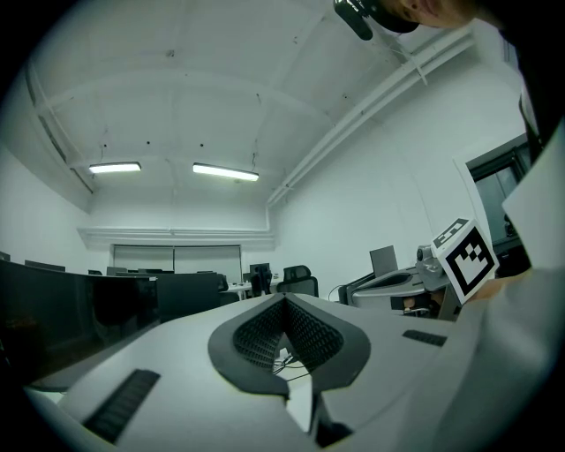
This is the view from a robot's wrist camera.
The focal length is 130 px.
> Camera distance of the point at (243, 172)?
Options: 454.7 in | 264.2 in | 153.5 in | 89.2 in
89.2 in
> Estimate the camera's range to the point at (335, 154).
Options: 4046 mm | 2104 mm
2104 mm
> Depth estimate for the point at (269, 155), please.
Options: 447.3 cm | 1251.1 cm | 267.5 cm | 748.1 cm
267.5 cm
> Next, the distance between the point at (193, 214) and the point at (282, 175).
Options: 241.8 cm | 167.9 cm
241.8 cm
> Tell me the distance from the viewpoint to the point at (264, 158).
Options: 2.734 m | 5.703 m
2.734 m
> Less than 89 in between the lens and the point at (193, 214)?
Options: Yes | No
No
